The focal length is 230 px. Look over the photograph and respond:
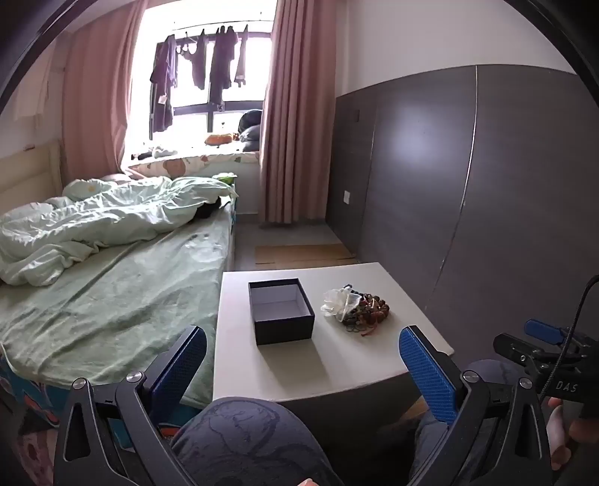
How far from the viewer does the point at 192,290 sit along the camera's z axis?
19.50 inches

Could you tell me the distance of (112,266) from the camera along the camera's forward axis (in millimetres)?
538

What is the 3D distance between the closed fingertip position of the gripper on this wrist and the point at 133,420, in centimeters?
10.2

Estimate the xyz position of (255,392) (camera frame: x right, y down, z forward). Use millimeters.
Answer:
(-66, 195, 295)

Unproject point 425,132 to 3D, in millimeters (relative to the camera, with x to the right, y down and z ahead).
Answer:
(534, -550, 776)

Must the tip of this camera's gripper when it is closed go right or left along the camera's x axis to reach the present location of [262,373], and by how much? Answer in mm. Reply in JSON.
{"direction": "left", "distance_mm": 60}

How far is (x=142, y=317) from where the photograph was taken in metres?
0.395

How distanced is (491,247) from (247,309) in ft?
2.418

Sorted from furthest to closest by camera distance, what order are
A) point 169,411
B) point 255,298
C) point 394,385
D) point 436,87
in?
point 436,87, point 255,298, point 394,385, point 169,411

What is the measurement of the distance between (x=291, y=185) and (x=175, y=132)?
175.1 centimetres

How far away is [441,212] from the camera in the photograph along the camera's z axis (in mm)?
770

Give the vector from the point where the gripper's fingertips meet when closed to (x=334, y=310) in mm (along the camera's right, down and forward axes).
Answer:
(69, 68, 325)

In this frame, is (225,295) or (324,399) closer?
(324,399)

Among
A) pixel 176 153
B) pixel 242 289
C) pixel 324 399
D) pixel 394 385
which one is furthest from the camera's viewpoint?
pixel 176 153

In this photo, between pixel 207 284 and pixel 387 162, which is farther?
pixel 387 162

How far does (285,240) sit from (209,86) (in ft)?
5.696

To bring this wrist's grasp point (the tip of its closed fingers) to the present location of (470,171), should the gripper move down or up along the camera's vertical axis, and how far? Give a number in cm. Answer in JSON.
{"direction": "up", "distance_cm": 34.4}

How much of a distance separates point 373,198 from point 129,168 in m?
2.019

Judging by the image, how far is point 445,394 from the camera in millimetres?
61

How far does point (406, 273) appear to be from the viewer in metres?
1.030

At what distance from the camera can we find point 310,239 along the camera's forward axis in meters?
1.834

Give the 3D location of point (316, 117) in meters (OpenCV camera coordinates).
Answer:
(0.126, -1.141, 1.583)

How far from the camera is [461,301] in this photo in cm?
68.7

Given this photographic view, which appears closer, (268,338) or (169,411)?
(169,411)

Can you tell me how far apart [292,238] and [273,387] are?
1.569 meters

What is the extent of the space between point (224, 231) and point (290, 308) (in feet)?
1.662

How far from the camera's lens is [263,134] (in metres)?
1.566
